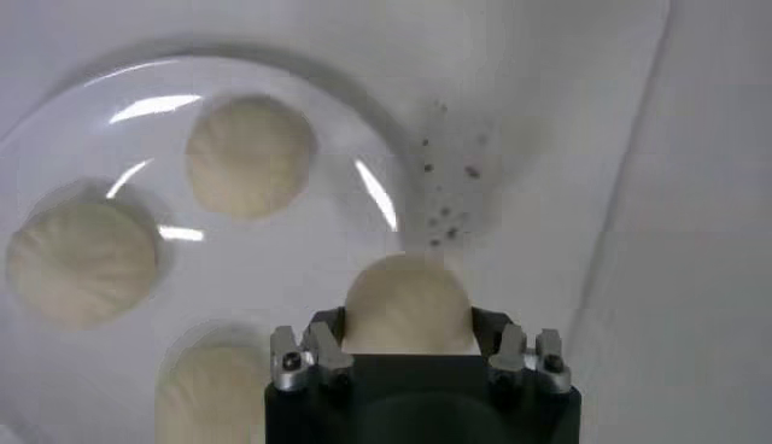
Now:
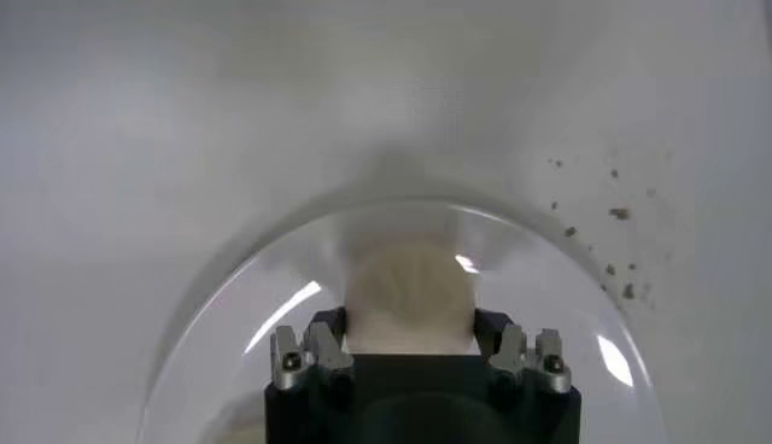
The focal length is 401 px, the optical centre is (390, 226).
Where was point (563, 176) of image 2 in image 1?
[441, 122]
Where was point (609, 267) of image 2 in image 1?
[446, 209]
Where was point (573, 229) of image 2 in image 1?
[431, 167]
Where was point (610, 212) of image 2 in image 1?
[466, 169]
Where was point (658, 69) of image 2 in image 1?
[556, 72]
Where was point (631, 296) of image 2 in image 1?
[453, 237]
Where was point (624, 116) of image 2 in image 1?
[512, 97]
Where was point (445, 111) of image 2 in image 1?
[366, 23]
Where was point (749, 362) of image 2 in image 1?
[518, 320]
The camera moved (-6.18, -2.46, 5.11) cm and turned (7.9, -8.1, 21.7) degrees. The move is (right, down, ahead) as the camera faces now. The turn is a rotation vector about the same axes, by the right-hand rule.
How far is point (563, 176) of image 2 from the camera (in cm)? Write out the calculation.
Match in image 1: (441, 122)
Lens distortion: small
With the camera's turn undone = (441, 122) rotated by (-7.9, 8.1, -21.7) degrees = (464, 155)
Shift in x = 464 - 563 = -99 px
Pixels from centre = 464 - 390 = 74 px
Depth = (focal length * move right - pixels from centre * move ahead) / shift = (401 * (-6.18) - 74 * 5.11) / (-99) = (-2478.18 - 378.14) / (-99) = -2856.32 / (-99) = 28.9 cm
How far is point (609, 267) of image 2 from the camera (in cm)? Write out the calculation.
Match in image 1: (446, 209)
Lens distortion: small
With the camera's turn undone = (446, 209) rotated by (-7.9, 8.1, -21.7) degrees = (504, 232)
Shift in x = 504 - 609 = -105 px
Pixels from centre = 504 - 390 = 114 px
Depth = (focal length * move right - pixels from centre * move ahead) / shift = (401 * (-6.18) - 114 * 5.11) / (-105) = (-2478.18 - 582.54) / (-105) = -3060.72 / (-105) = 29.1 cm
